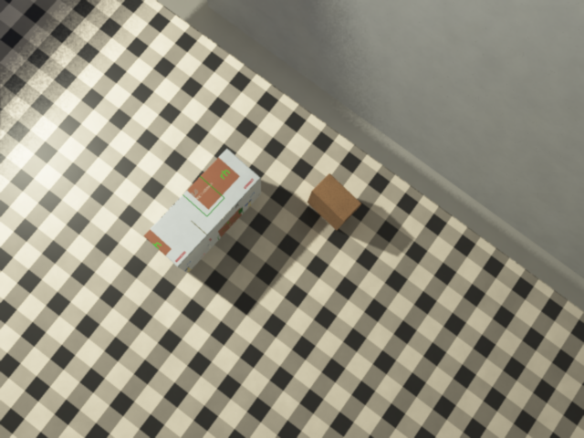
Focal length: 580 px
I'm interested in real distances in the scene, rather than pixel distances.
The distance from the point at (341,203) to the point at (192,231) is 166 millimetres.
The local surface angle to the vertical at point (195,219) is 90°.
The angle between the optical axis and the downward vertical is 10°.
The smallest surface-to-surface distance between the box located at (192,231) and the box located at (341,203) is 57 millimetres.
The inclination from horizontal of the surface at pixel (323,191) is 0°.
